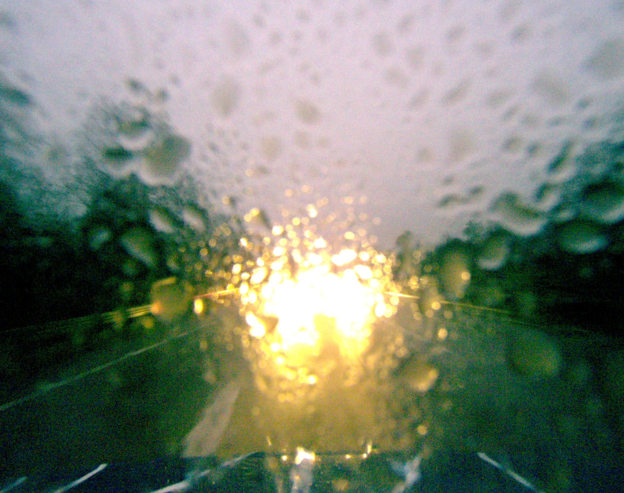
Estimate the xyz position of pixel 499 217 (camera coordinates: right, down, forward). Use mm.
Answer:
(6819, -990, 12715)

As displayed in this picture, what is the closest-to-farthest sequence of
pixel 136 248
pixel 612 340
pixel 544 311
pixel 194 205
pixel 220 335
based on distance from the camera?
pixel 612 340
pixel 220 335
pixel 544 311
pixel 136 248
pixel 194 205

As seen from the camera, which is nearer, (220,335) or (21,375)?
(21,375)

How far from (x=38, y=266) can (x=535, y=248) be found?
2662cm

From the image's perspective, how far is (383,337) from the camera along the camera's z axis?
29.1 feet

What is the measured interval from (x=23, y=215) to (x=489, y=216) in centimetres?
2617

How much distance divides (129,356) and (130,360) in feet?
1.96

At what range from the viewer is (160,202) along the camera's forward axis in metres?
27.0

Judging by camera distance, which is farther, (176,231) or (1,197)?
(176,231)

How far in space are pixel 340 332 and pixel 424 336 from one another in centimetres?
238

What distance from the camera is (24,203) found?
2311 centimetres

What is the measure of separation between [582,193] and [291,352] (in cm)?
3741

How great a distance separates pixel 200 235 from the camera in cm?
6697

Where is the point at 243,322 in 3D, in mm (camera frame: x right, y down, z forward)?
(-2659, 2943, 12837)

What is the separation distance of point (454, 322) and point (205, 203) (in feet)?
208

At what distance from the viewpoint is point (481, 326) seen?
33.0ft

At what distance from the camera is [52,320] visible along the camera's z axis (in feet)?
44.1

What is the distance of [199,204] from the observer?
66.0 meters

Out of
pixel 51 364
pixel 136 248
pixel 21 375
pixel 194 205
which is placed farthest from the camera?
pixel 194 205

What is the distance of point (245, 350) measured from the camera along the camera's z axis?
7787 millimetres

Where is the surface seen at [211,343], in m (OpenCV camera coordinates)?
(-2.66, 2.56, 8.70)

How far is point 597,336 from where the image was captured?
329 inches

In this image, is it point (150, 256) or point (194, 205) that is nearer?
point (150, 256)
